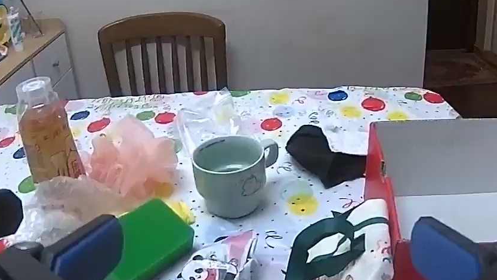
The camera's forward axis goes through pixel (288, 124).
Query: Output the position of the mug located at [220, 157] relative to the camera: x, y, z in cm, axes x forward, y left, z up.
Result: (57.4, 6.4, -5.3)
